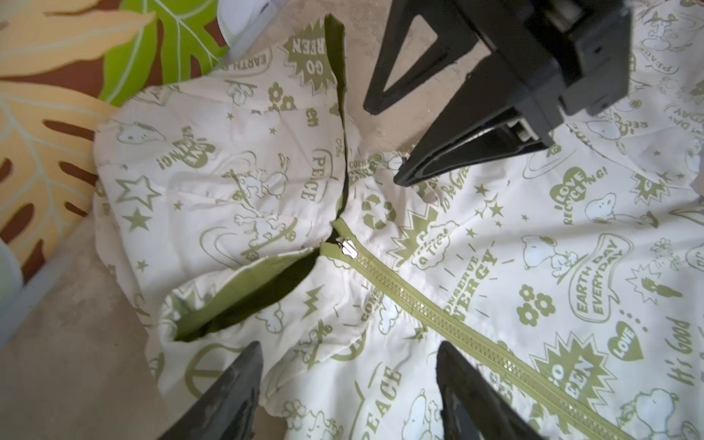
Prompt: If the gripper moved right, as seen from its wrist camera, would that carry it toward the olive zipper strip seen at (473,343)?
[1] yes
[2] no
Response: 1

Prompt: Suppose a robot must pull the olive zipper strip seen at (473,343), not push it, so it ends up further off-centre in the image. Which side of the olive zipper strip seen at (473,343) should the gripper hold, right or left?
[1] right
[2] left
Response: 1

